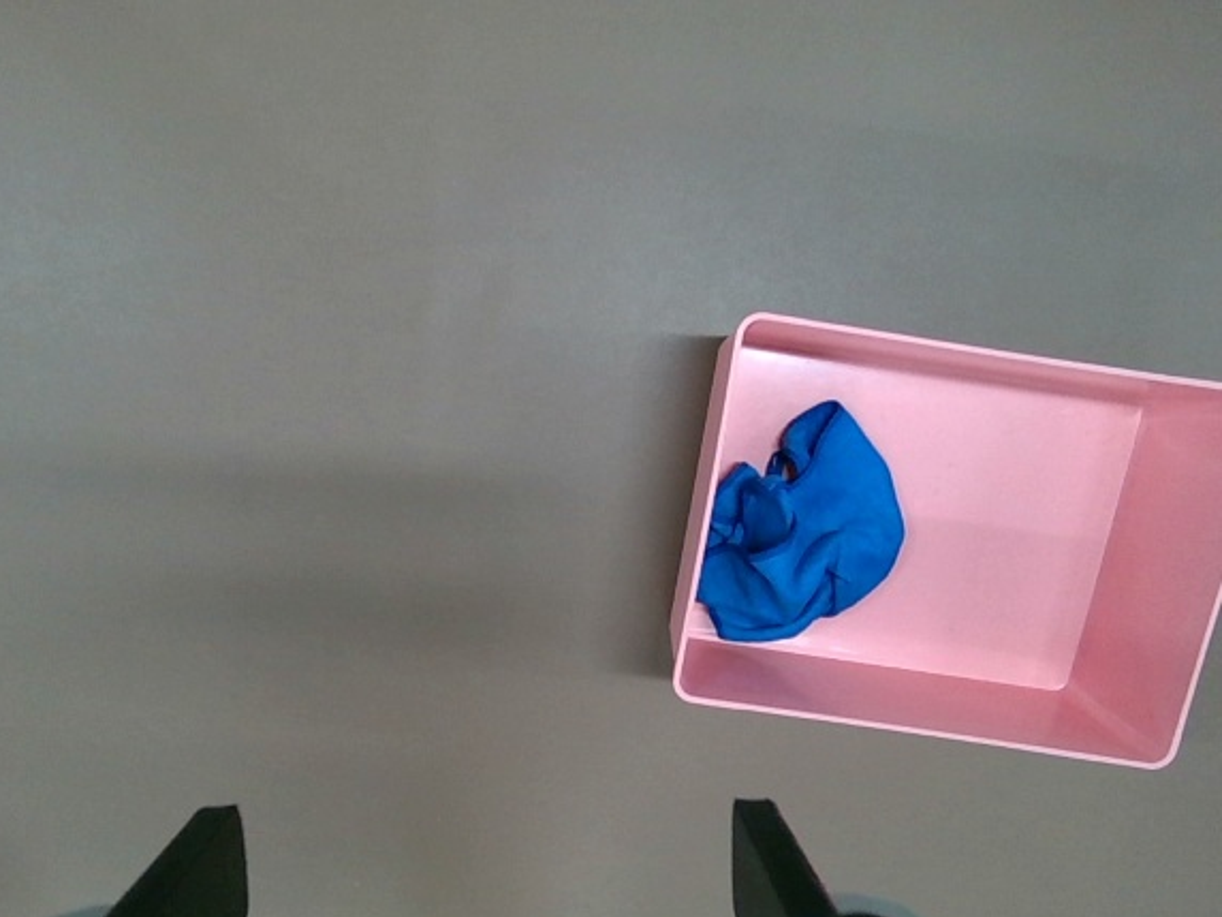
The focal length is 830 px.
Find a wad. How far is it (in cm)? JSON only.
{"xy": [806, 524], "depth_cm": 57.6}
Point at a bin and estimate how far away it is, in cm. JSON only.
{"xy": [1052, 556], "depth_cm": 60.0}
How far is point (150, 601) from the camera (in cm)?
62.8
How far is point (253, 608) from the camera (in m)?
0.627
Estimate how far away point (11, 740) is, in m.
0.654
